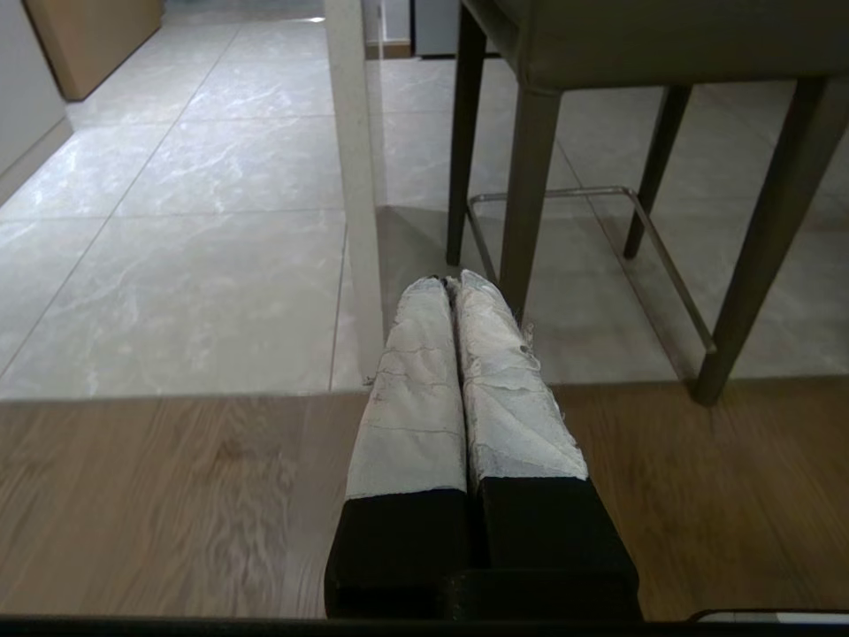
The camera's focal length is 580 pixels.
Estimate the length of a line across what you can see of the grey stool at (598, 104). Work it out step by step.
Actual size ≈ 58.4 cm
Edge pixels: (459, 39), (809, 204)
Apparent size = √((809 − 459)² + (204 − 39)²) = 387 px
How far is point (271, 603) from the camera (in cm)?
75.9
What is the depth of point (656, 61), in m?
0.59
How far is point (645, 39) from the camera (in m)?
0.57
